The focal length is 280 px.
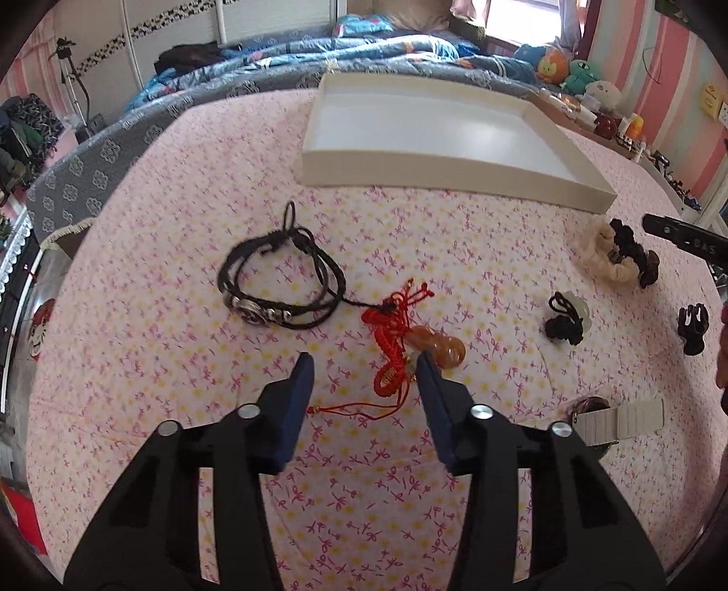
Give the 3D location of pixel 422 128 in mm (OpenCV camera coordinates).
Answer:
(66, -184, 279)

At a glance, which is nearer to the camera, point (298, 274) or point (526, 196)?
point (298, 274)

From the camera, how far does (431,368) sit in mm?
101

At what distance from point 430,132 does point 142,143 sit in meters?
0.767

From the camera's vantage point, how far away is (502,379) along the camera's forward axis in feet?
0.456

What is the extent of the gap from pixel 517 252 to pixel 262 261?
181 millimetres

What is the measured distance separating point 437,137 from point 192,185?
0.257m

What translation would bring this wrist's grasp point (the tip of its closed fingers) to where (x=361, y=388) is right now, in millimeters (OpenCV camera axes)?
(-1, 14, 5)

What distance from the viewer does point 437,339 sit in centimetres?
14.6

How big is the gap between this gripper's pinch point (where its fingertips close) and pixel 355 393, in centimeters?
1.8

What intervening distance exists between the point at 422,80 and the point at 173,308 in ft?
1.348

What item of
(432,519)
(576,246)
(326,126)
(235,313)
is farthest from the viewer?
(326,126)

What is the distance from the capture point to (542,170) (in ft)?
0.849

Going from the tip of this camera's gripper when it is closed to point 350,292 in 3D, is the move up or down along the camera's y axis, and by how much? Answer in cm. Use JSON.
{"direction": "up", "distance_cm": 3.4}

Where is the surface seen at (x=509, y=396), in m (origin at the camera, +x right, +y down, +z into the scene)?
(0.081, 0.059, 0.134)

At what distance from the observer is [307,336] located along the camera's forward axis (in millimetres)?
149

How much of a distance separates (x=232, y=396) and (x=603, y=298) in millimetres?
275

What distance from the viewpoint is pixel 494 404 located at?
131 mm

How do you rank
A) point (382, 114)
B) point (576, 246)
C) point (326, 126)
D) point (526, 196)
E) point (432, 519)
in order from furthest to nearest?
1. point (382, 114)
2. point (326, 126)
3. point (526, 196)
4. point (576, 246)
5. point (432, 519)

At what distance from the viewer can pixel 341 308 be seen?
159 millimetres

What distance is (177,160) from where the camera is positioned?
0.808ft

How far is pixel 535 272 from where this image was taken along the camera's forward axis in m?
0.180

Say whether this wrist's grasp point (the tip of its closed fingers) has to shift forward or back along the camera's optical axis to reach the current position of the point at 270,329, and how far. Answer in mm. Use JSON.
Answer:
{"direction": "forward", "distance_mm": 20}

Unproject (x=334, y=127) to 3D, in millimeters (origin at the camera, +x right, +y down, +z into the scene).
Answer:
(-32, -176, 269)

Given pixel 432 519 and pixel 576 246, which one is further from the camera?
pixel 576 246

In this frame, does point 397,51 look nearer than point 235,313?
No

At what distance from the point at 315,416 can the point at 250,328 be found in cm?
6.2
